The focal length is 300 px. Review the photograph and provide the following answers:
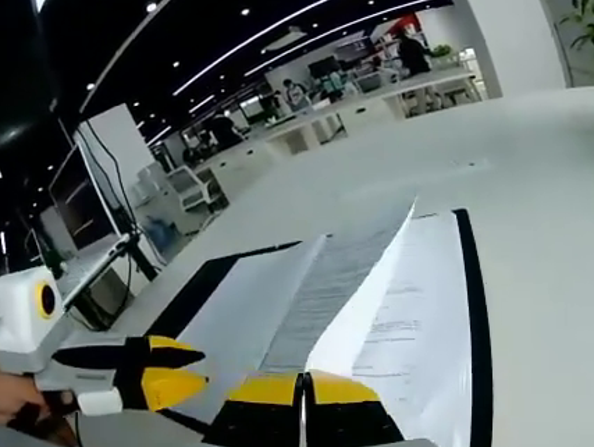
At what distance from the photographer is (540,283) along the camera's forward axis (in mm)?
189

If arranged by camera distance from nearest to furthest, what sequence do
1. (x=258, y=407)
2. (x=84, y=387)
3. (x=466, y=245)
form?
1. (x=258, y=407)
2. (x=84, y=387)
3. (x=466, y=245)

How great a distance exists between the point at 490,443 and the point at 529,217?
0.852 ft

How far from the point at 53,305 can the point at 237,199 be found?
82.2cm

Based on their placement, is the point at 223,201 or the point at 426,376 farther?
the point at 223,201

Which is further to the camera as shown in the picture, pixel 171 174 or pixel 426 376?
pixel 171 174

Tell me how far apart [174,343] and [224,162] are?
2.847 meters

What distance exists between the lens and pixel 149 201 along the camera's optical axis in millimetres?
3697

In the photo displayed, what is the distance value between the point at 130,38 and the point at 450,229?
374.0 centimetres

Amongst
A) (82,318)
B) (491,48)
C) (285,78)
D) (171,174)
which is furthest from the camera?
(285,78)

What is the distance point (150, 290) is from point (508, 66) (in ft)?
9.522

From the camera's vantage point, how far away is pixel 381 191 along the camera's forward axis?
512 millimetres

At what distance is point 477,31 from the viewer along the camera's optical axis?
1.800 meters

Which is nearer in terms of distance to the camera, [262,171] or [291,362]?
[291,362]

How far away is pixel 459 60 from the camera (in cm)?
332.0

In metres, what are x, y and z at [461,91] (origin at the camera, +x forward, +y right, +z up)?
(3.268, 2.215, 1.844)

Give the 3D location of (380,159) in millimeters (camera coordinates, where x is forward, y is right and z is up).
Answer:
(683, 201, 157)

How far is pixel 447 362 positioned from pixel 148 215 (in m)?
4.287

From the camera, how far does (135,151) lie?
4151mm

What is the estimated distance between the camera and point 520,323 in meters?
0.172

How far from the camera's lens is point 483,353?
170 millimetres

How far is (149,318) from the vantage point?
0.483 meters

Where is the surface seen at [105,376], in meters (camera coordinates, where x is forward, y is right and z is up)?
(0.156, -0.138, -0.106)
